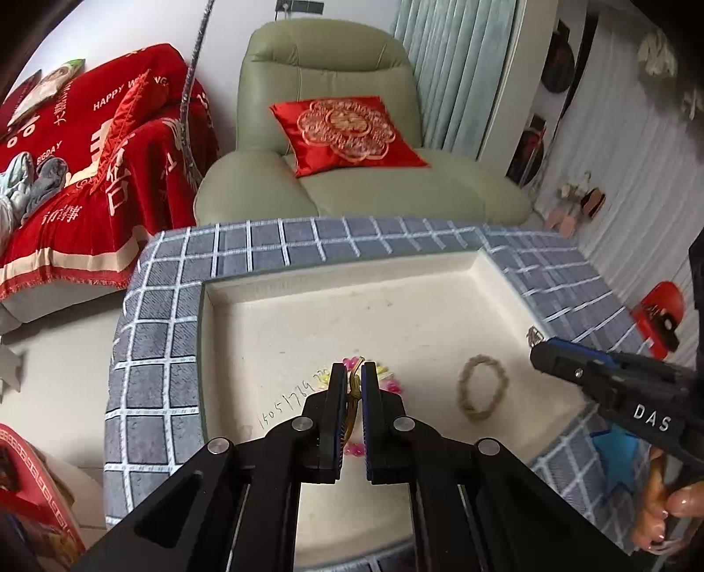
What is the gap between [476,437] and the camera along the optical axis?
0.567 feet

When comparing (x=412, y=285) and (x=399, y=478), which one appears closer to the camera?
(x=399, y=478)

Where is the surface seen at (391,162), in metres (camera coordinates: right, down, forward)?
(0.108, -0.410, 0.724)

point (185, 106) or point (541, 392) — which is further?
point (185, 106)

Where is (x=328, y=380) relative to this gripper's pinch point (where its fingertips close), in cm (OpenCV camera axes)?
(-1.9, 2.2, 5.8)

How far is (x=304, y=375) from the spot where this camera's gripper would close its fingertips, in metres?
0.073

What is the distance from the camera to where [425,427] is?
77 mm

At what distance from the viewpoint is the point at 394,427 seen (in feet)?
0.256

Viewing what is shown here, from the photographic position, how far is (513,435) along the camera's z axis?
0.573 feet

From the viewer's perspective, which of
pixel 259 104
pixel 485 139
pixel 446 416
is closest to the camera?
pixel 446 416

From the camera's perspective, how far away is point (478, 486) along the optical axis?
0.055 m

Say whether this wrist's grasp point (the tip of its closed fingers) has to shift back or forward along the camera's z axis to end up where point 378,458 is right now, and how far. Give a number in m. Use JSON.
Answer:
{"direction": "back", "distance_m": 0.061}

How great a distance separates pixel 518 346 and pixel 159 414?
32.6 centimetres

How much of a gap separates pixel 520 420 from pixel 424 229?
0.879 feet

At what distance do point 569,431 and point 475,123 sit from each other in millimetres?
1170

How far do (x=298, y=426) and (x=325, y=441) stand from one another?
1.0 cm

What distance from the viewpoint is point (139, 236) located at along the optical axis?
544 millimetres

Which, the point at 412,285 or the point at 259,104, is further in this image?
the point at 259,104

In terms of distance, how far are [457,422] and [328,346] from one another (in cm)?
11.8

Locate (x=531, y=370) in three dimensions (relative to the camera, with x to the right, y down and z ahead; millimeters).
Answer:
(174, 69, 222)

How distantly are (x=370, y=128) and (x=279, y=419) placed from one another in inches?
33.08

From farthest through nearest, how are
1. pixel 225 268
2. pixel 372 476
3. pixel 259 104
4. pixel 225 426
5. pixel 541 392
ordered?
pixel 259 104
pixel 225 268
pixel 541 392
pixel 225 426
pixel 372 476

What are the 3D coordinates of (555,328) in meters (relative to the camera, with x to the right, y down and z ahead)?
(0.245, 0.034, 0.266)

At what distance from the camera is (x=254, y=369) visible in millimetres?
187

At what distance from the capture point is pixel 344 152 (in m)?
0.674

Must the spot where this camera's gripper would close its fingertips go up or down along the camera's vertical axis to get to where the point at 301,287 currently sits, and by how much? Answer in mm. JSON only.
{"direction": "up", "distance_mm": 47}

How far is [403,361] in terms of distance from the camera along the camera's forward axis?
0.211 m
